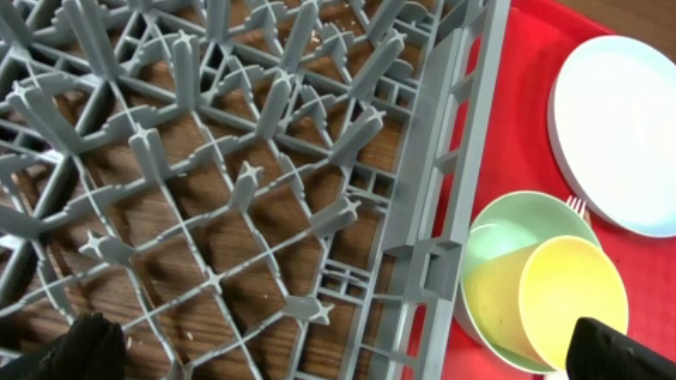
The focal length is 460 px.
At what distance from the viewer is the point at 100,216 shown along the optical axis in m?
0.27

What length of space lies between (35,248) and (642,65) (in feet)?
1.66

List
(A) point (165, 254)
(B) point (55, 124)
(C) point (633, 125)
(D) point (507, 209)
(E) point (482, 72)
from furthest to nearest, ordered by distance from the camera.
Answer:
(C) point (633, 125) > (D) point (507, 209) > (A) point (165, 254) > (E) point (482, 72) > (B) point (55, 124)

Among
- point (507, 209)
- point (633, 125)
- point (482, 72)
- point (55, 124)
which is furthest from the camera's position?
point (633, 125)

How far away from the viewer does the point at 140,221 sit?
0.29m

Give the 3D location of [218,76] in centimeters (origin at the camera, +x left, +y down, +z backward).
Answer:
(7.9, -7.5, -30.3)

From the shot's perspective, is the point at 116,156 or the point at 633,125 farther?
the point at 633,125

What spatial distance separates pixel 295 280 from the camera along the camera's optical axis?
11.88 inches

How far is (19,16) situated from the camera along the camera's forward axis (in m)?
0.25

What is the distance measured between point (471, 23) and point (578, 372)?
0.26m

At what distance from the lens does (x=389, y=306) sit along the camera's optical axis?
0.971ft

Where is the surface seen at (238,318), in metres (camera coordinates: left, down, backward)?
(0.062, 0.081, -0.288)

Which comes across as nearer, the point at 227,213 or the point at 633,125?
the point at 227,213

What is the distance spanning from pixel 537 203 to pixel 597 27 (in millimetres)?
213

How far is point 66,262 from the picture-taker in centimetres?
27.0

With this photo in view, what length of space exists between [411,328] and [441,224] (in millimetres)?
71

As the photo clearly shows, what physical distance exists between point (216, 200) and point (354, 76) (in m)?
0.14

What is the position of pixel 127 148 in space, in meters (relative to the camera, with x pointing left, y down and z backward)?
(0.134, -0.027, -0.292)

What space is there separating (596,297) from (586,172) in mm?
161

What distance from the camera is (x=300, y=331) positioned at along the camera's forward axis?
0.29 meters

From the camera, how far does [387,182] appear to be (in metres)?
0.33

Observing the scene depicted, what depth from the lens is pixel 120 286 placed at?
274mm
